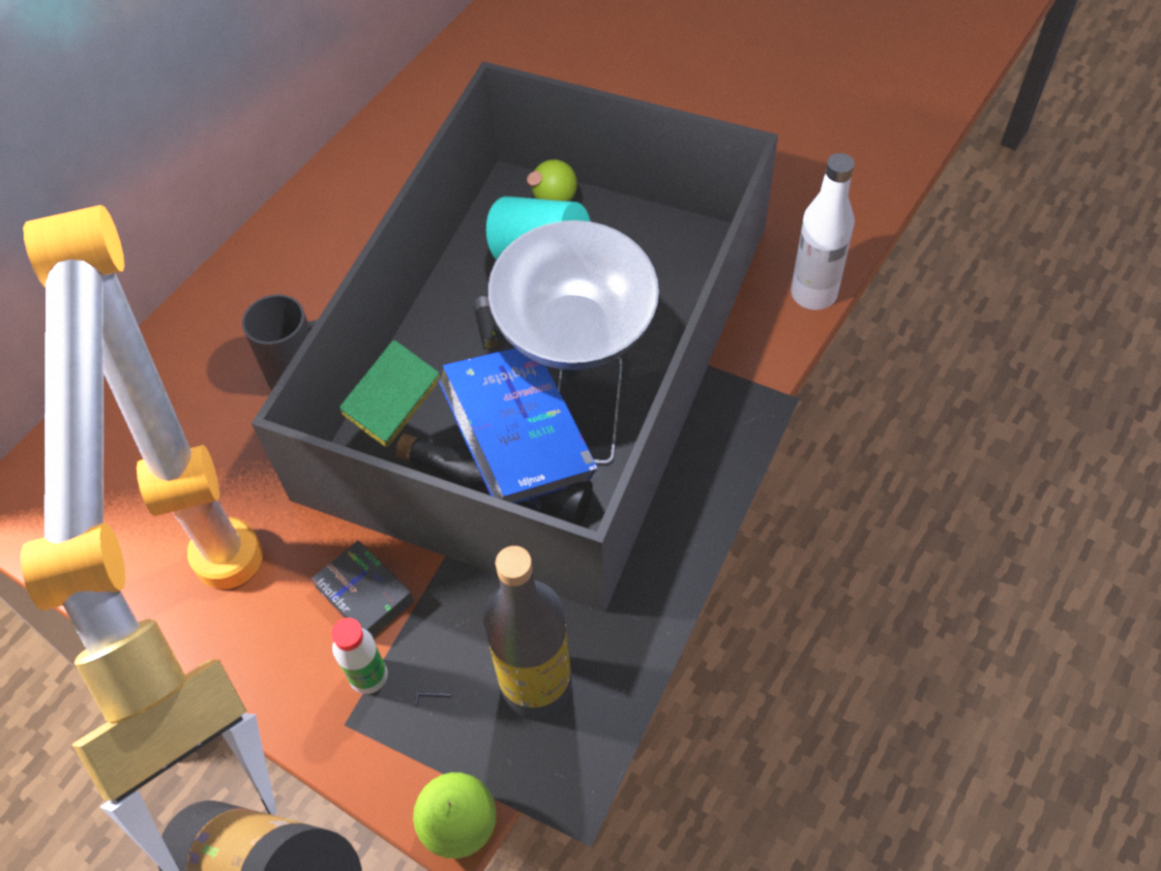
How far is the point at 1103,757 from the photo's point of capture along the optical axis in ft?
7.009

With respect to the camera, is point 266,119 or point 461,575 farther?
point 266,119

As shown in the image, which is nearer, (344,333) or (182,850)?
(182,850)

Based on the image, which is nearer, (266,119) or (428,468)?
(428,468)

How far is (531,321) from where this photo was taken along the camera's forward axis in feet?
4.587

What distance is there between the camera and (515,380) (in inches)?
53.12

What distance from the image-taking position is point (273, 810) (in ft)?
3.520

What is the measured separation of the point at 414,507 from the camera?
4.210 feet

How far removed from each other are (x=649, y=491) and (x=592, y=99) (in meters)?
0.524

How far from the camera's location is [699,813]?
6.920 ft

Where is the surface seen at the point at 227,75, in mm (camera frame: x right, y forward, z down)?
(-441, 1491, -450)

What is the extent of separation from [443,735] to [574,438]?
349mm

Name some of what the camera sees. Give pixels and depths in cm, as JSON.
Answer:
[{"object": "box", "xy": [363, 588], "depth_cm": 131.6}, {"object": "bottle", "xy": [527, 640], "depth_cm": 109.1}]

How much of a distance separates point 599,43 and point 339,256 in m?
0.546

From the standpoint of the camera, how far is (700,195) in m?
1.592

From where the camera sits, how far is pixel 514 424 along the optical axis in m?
1.319

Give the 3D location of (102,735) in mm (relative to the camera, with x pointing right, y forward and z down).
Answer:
(-395, 984, 247)

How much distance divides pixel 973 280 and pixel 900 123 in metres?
1.113
